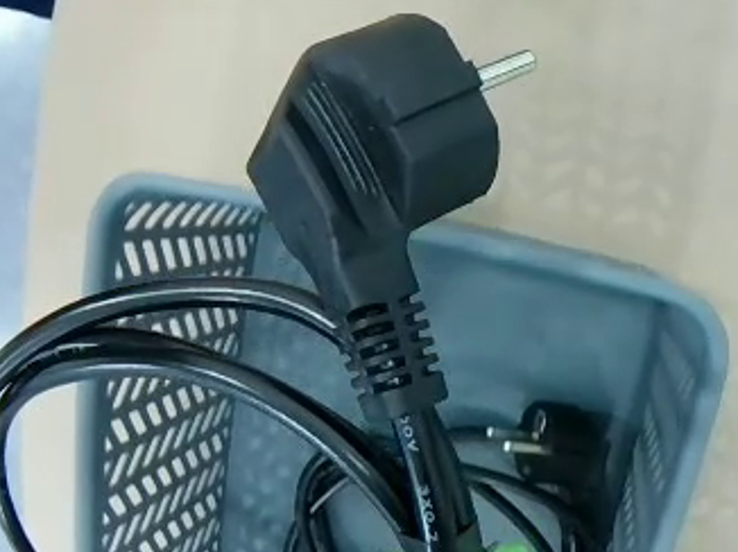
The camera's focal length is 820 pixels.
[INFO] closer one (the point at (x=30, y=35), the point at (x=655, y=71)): The point at (x=655, y=71).
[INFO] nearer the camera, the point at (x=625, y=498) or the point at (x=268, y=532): The point at (x=625, y=498).
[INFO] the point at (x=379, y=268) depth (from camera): 5.1 in.
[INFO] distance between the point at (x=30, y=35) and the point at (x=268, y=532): 51.0 in.
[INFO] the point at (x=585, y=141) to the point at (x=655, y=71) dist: 1.8 in.
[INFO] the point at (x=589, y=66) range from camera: 13.7 in.
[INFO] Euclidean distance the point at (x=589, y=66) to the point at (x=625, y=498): 7.6 in.
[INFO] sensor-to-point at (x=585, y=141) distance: 13.9 in.
